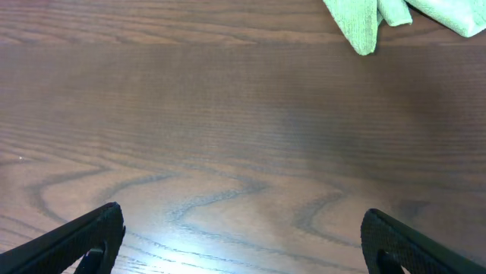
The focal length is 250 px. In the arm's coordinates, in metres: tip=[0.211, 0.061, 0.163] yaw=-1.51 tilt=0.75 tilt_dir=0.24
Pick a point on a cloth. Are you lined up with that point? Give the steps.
Cloth: at (358, 15)
Where the gripper would land if lowered vertically: (267, 219)
Gap right in the image ≈ 0.109 m
Gap up in the image ≈ 0.217 m
Image right, in the arm's axes = (cos(yaw), sin(yaw)) = (cos(-1.51), sin(-1.51)) = (0.061, -0.998)
Image up, in the arm's axes = (-sin(yaw), cos(yaw)) = (0.998, 0.061)
Move = gap right × image right + gap up × image up = 0.109 × (0.061, -0.998) + 0.217 × (0.998, 0.061) = (0.223, -0.096) m
New position = tip + move = (0.211, 0.061) + (0.223, -0.096) = (0.434, -0.035) m
Distance to move = √(0.223² + (-0.096)²) = 0.243 m
Lined up (within 0.02 m)? 0.243 ≥ 0.02, so no
